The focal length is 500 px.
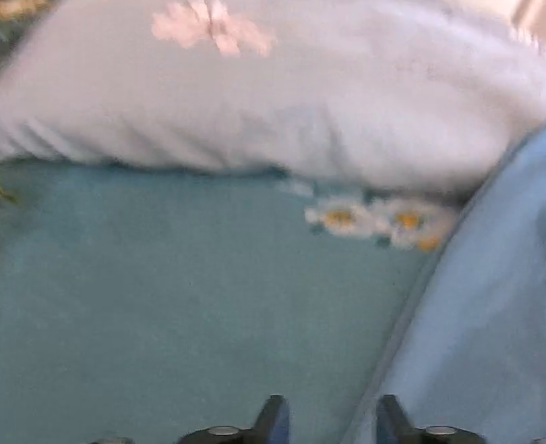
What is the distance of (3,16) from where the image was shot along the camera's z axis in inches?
23.38

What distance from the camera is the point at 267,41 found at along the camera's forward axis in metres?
0.47

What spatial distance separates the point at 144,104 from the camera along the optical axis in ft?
1.21

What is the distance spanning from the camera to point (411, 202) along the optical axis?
43.6cm

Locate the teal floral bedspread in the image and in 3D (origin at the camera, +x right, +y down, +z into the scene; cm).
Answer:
(103, 291), at (-9.8, 3.8, 27.7)

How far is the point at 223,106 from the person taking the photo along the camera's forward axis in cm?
38.3

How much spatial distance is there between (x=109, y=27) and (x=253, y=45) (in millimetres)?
140

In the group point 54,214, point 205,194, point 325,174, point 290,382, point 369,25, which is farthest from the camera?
point 369,25

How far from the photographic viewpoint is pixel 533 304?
0.36 meters

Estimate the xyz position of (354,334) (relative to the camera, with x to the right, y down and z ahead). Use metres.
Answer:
(0.049, 0.068, 0.298)

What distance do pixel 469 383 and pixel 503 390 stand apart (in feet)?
0.08

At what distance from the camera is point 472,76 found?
24.57 inches

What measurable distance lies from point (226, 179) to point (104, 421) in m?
0.22

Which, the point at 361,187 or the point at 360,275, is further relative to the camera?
the point at 361,187

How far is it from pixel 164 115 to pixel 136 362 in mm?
197

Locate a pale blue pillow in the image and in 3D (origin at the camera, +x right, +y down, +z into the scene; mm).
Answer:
(238, 81), at (-29, -113, 393)

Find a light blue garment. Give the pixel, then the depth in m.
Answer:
[528,264], 0.395 m

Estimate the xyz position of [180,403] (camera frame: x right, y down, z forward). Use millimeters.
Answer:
(-47, 86, 232)

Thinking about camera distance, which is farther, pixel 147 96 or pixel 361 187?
pixel 361 187

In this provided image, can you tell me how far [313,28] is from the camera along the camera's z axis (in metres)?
0.58
